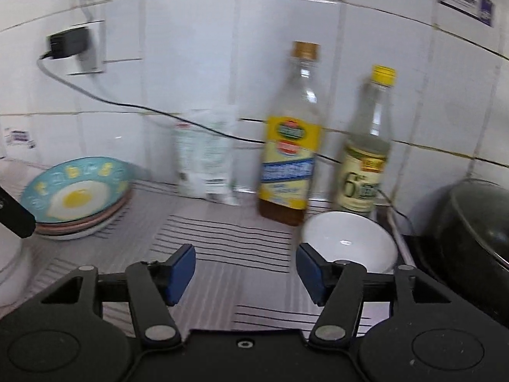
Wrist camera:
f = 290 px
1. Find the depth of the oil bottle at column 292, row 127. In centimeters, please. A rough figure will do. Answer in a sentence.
The oil bottle at column 292, row 127 sits 37 centimeters from the camera.
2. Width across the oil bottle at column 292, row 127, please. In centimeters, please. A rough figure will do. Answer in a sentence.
Side to side, the width of the oil bottle at column 292, row 127 is about 7 centimeters.
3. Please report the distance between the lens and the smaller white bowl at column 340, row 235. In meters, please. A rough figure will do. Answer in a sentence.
The smaller white bowl at column 340, row 235 has a depth from the camera of 0.37 meters.
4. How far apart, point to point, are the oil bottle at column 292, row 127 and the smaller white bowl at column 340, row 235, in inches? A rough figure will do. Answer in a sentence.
As the crow flies, the oil bottle at column 292, row 127 to the smaller white bowl at column 340, row 235 is 6 inches.
